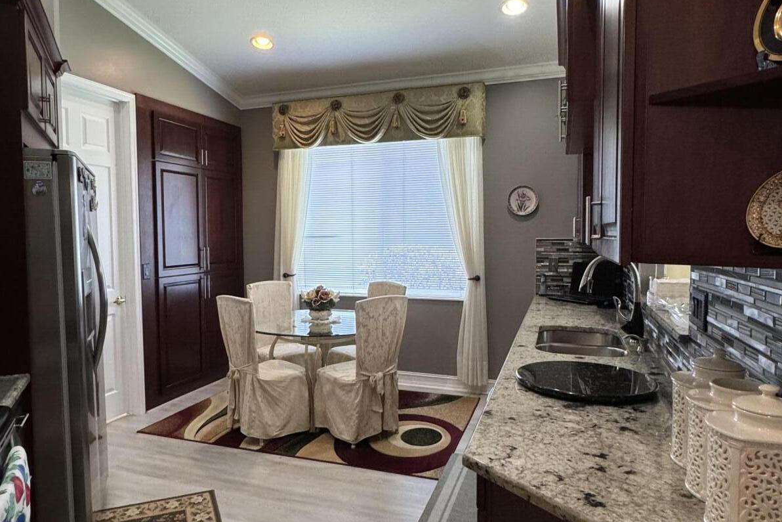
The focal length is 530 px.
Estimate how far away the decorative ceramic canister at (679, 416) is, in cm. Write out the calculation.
Edge pixels: (733, 362), (671, 460)
Actual size ≈ 25.6 cm
Apparent size = sqrt((733 - 671)^2 + (460 - 362)^2) = 116 px
Distance from the camera = focal length * actual size / apparent size = 530 * 25.6 / 116 = 117.0 cm
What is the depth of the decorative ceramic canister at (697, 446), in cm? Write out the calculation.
Edge pixels: (747, 378), (689, 493)
Actual size ≈ 25.1 cm
Apparent size = sqrt((747 - 689)^2 + (493 - 378)^2) = 129 px
Distance from the camera = focal length * actual size / apparent size = 530 * 25.1 / 129 = 103.1 cm
